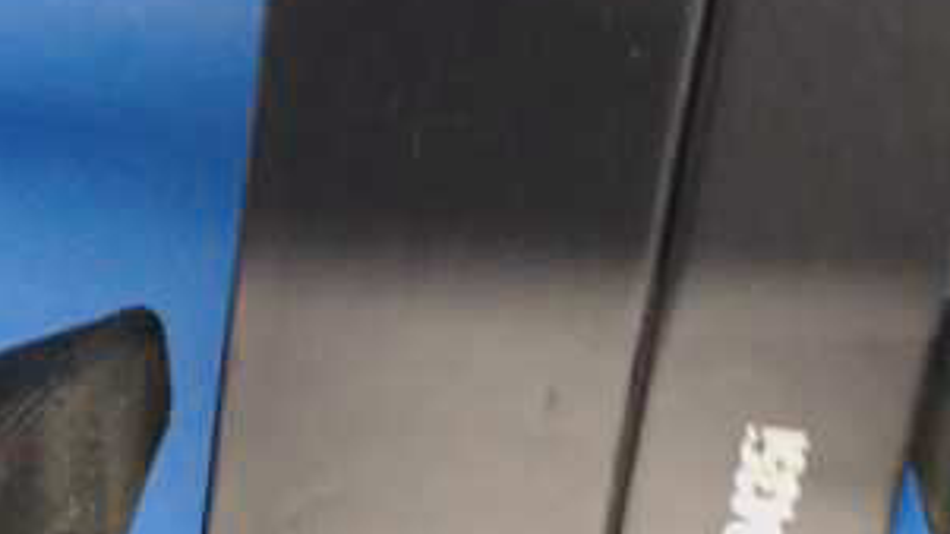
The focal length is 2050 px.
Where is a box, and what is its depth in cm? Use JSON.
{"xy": [613, 292], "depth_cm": 15.0}
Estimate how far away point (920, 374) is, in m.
0.15
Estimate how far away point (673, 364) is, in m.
0.15
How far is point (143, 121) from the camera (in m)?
0.24
